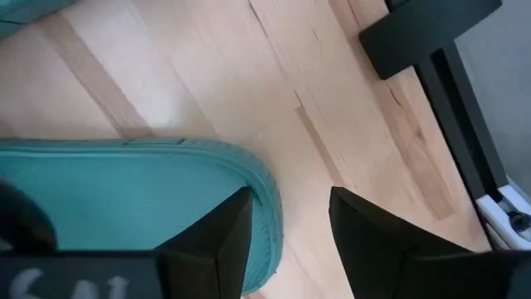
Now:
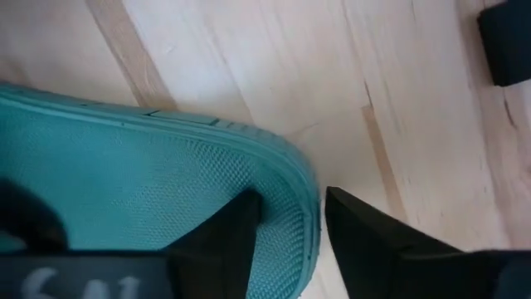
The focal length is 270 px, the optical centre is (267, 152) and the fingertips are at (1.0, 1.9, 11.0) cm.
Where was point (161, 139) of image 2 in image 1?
[140, 161]
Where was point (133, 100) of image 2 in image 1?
[117, 131]
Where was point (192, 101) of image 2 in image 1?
[164, 126]
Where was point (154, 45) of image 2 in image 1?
[126, 85]
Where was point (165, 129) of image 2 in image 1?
[142, 153]
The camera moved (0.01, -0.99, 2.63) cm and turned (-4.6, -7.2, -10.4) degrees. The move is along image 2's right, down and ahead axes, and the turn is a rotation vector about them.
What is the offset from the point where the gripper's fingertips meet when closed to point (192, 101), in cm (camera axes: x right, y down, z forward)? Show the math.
In image 1: (164, 126)
Lens distortion: small
Without the rotation = (164, 126) rotated by (4.6, 7.2, 10.4) degrees = (208, 91)
Disparity in x = 208 - 192 = 16 px
Pixels from centre = 208 - 267 = -59 px
Depth = (focal length × move right - pixels from centre × move ahead) / disparity = (270 × 0.01 - (-59) × 2.63) / 16 = (2.7 - (-155.17)) / 16 = 157.87 / 16 = 9.9 cm
Right of the camera = (x - centre x) × depth / focal length = (192 - 267) × 9.9 / 270 = -2.8 cm
Down from the camera = (y - centre y) × depth / focal length = (101 - 152) × 9.9 / 270 = -1.9 cm
From the fingertips = (right, down, depth) - fingertips = (-2.8, -1.9, 9.9) - (1.0, 1.9, 11.0) = (-3.8, -3.8, -1.1) cm
Would closing now pinch that exact spot? no
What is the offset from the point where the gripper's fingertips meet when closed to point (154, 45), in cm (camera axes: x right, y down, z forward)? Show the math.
In image 1: (126, 85)
Lens distortion: small
Without the rotation = (126, 85) rotated by (4.6, 7.2, 10.4) degrees = (179, 45)
Disparity in x = 179 - 154 = 25 px
Pixels from centre = 179 - 267 = -88 px
Depth = (focal length × move right - pixels from centre × move ahead) / disparity = (270 × 0.01 - (-88) × 2.63) / 25 = (2.7 - (-231.44)) / 25 = 234.14 / 25 = 9.4 cm
Right of the camera = (x - centre x) × depth / focal length = (154 - 267) × 9.4 / 270 = -3.9 cm
Down from the camera = (y - centre y) × depth / focal length = (45 - 152) × 9.4 / 270 = -3.7 cm
From the fingertips = (right, down, depth) - fingertips = (-3.9, -3.7, 9.4) - (1.0, 1.9, 11.0) = (-4.9, -5.6, -1.6) cm
Would closing now pinch that exact spot? no
